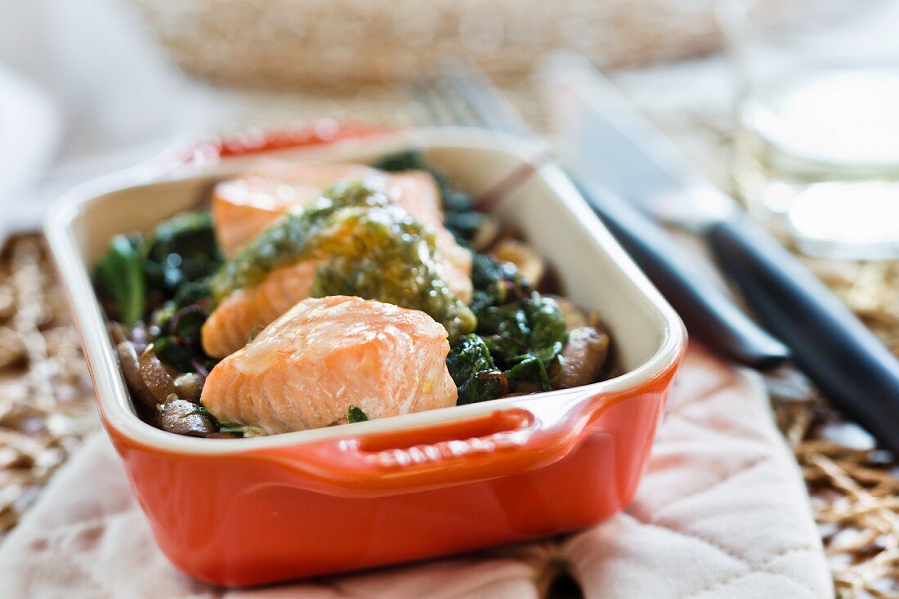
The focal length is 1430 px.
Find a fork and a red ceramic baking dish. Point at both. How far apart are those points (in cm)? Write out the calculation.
Fork: pixel (623, 220), depth ~ 43.7 cm
Red ceramic baking dish: pixel (397, 453), depth ~ 29.9 cm
Gap across the image ~ 8.6 cm
Depth gap = 43.7 - 29.9 = 13.8 cm
Straight-line distance = sqrt(gap across the image**2 + depth gap**2) = sqrt(8.6**2 + 13.8**2) = 16.3 cm
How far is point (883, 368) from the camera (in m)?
0.371
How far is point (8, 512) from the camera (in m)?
0.376
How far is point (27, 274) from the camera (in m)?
0.485
